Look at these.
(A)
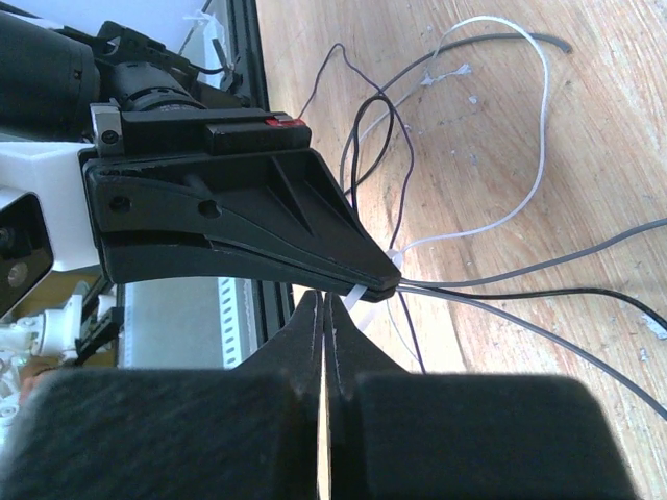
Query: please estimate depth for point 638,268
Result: 7.1 inches or so.
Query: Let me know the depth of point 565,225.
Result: I'd estimate 8.1 inches.
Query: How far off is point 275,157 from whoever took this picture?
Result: Approximately 7.2 inches.
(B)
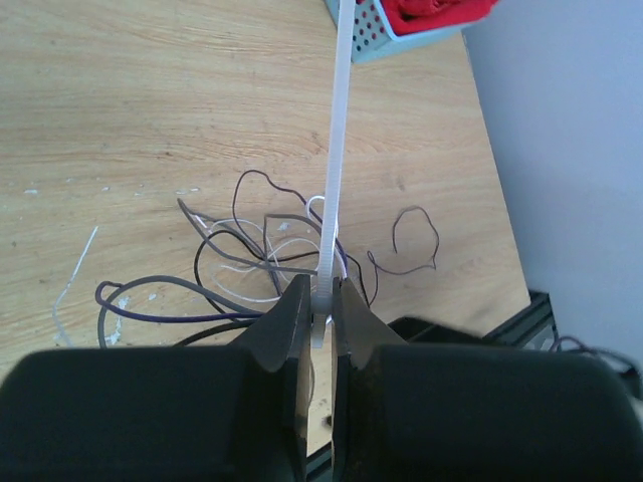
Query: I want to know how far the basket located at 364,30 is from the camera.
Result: That's 20.6 inches.
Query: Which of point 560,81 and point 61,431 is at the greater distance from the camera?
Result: Point 560,81, it's more distant.
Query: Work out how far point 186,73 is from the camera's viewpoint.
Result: About 15.8 inches from the camera.
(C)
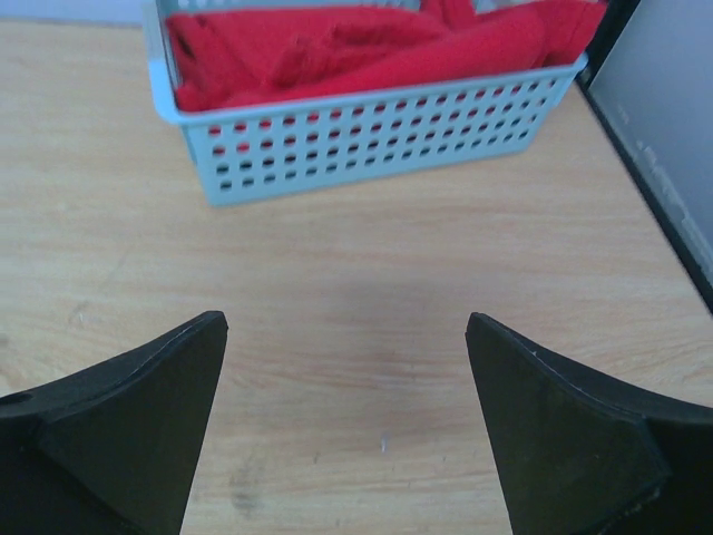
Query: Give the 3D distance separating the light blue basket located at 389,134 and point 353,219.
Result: Somewhere around 2.5 inches.
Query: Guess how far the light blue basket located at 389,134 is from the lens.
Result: About 11.9 inches.
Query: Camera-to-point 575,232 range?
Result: It's 13.1 inches away.
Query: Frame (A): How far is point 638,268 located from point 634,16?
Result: About 4.8 inches, straight-line.
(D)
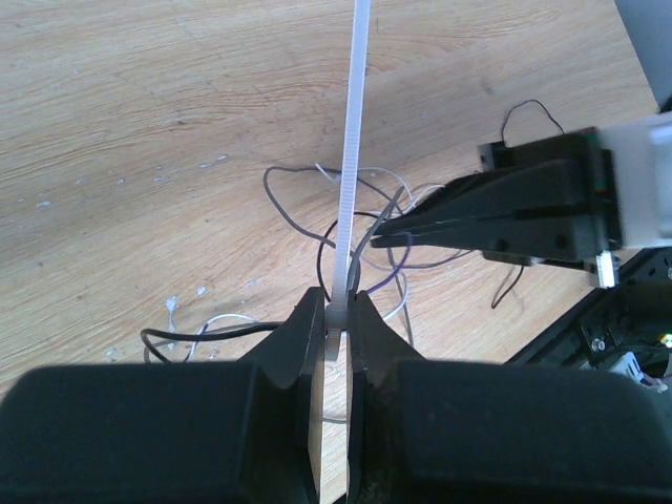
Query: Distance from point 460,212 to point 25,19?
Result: It's about 13.2 inches.
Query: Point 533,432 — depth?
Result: The camera is 1.2 inches from point 533,432.
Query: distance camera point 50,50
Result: 11.8 inches, roughly.
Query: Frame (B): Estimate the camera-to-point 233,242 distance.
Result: Roughly 16.0 inches from the viewpoint.
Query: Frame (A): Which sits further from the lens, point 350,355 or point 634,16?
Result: Point 634,16, I'd say.
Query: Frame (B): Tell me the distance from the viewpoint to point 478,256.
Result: Estimated at 27.2 inches.
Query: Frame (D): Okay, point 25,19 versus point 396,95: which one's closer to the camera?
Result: Point 25,19 is nearer the lens.
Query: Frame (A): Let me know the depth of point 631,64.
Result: Close to 7.6 inches.
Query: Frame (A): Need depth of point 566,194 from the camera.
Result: I'd estimate 8.2 inches.
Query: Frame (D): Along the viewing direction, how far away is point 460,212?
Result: 9.3 inches from the camera.
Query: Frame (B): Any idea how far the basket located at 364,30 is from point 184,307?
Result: It comes to 16.6 inches.
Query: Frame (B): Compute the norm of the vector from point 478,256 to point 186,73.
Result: My estimate is 21.4 inches.
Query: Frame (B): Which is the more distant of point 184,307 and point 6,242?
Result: Point 184,307, it's more distant.
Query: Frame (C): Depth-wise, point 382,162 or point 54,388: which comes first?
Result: Should be point 54,388.
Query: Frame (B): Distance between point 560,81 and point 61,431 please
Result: I get 35.5 inches.
